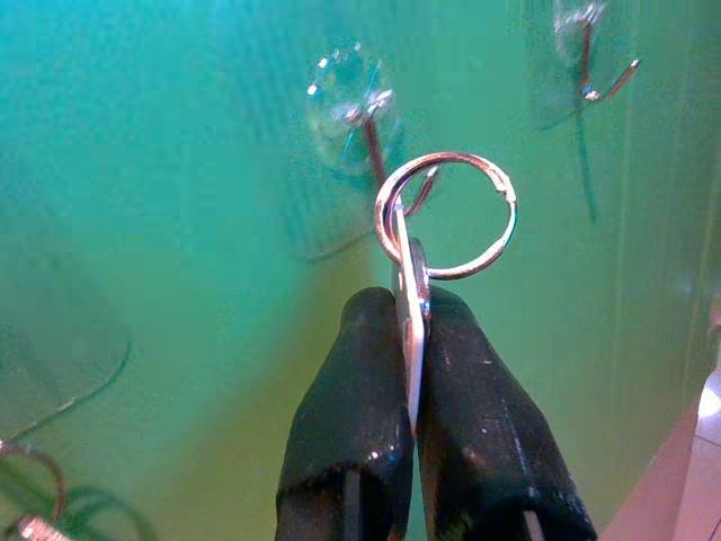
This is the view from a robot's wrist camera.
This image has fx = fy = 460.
depth of pixel x=150, y=78
In inches, please. Answer: 3.4
Pixel x=60, y=475 vs pixel x=607, y=290, which is nearer the lens? Answer: pixel x=60, y=475
Kindly provide the distance between pixel x=283, y=223 and pixel x=607, y=290. In inches, please. Answer: 7.8
